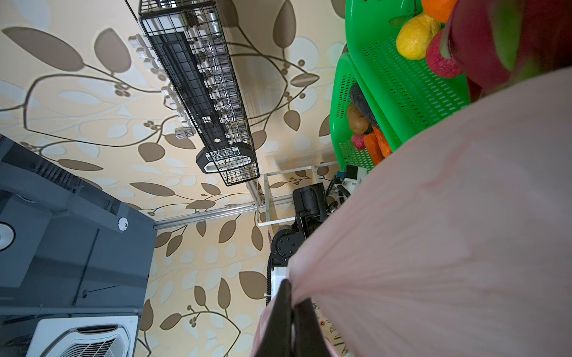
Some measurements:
<question>Find the distance between point <212, 149> and the camera. I need it in centimetres. Answer in JSON.</question>
<answer>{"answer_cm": 42.8}</answer>
<question>Find the distance between point <200, 326> and the camera. I need it in centimetres. Answer in JSON.</question>
<answer>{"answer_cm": 78.0}</answer>
<question>Find the distance between point <411, 79> and the camera. I need it in centimetres. Answer in JSON.</question>
<answer>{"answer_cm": 29.7}</answer>
<question>Find the distance between point <488, 15> and the camera. I need it in centimetres. Answer in JSON.</question>
<answer>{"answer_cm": 13.9}</answer>
<question>Find the distance between point <349, 25> and the camera. I need it in centimetres. Answer in JSON.</question>
<answer>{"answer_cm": 36.6}</answer>
<question>Find the distance between point <195, 113> and the camera. I need it in centimetres. Answer in JSON.</question>
<answer>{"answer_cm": 34.6}</answer>
